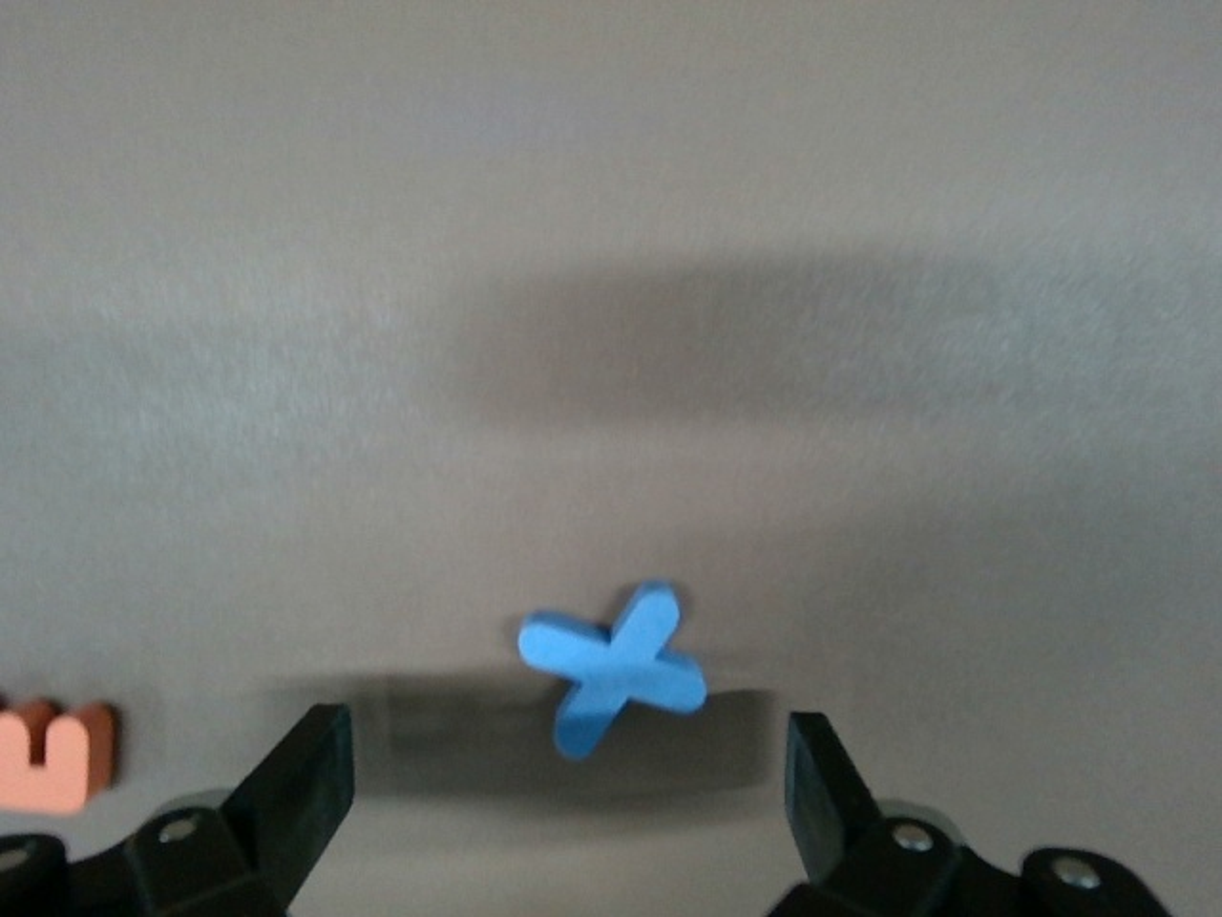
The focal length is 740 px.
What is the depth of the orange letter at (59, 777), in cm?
15.4
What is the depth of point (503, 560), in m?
0.151
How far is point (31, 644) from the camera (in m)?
0.150
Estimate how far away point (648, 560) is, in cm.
15.2
